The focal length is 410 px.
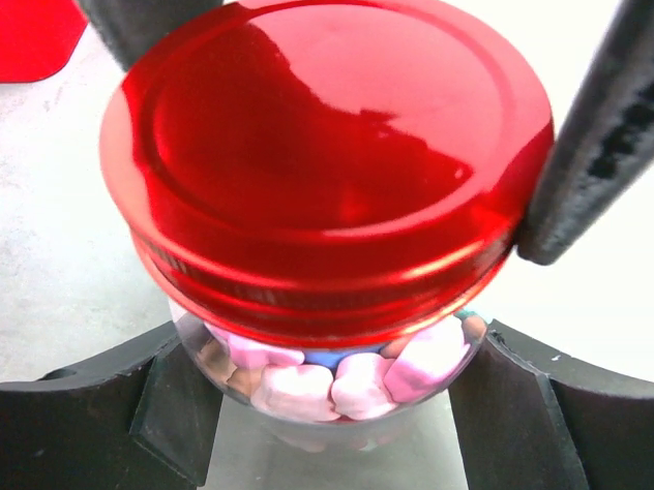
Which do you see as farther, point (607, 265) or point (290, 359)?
point (607, 265)

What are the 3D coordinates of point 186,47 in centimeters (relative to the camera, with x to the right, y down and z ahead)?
(-2.1, -3.0, 6.2)

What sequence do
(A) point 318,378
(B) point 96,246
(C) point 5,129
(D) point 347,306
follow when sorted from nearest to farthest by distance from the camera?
(D) point 347,306 < (A) point 318,378 < (B) point 96,246 < (C) point 5,129

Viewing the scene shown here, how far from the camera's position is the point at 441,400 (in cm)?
16.0

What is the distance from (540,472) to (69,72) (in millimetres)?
326

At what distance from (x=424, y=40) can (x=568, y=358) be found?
6.9cm

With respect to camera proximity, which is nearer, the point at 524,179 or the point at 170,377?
the point at 524,179

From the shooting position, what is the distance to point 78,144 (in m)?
0.236

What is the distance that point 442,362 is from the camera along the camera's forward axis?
0.077 meters

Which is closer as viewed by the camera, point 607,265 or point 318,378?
point 318,378

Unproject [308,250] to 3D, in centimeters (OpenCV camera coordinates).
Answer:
(-0.2, 0.1, 4.7)

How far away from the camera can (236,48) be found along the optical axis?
62 mm

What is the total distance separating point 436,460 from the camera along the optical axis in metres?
0.150

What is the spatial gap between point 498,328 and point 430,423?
0.241 ft

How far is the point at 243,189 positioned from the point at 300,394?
42 millimetres

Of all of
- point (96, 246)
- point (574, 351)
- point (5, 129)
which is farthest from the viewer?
point (5, 129)

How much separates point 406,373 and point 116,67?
0.936 ft

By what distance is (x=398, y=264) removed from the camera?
48mm

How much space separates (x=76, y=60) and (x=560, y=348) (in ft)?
1.097

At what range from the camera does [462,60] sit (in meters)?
0.061

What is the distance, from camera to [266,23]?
6.5 centimetres

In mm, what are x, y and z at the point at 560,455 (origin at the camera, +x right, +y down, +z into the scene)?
(38, 35, 65)

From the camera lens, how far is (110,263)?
19.7 cm
